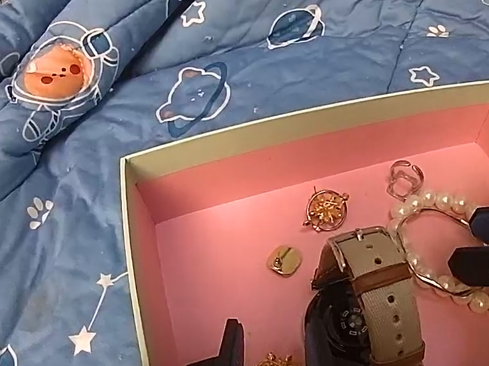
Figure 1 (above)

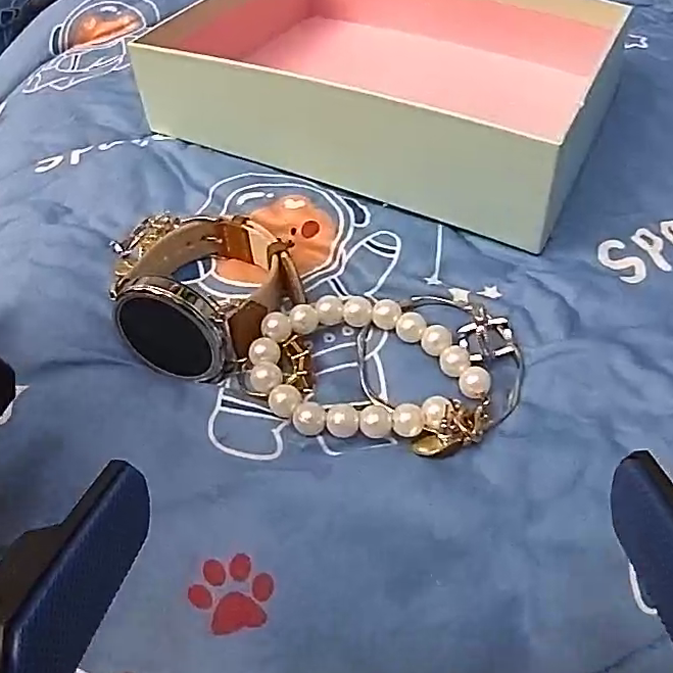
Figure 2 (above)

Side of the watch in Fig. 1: right.
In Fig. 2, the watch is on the left.
